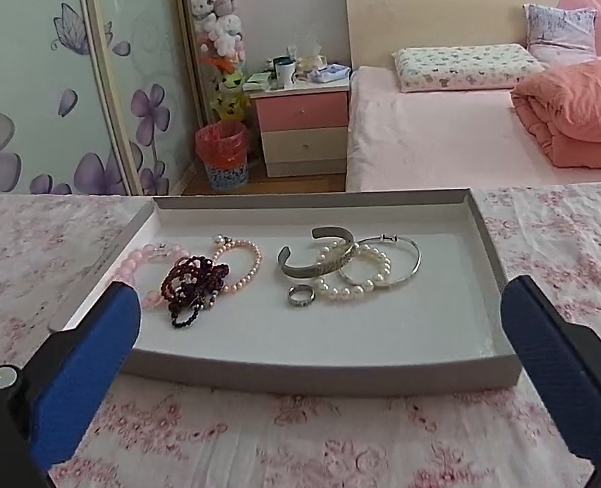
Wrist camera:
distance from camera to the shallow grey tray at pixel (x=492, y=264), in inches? 12.5 inches
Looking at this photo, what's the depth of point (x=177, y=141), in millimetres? 2139 millimetres
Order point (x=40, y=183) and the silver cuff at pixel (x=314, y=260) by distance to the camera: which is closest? The silver cuff at pixel (x=314, y=260)
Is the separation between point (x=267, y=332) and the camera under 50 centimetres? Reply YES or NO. YES
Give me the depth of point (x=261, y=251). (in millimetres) 408 millimetres
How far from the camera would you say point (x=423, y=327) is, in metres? 0.305 metres
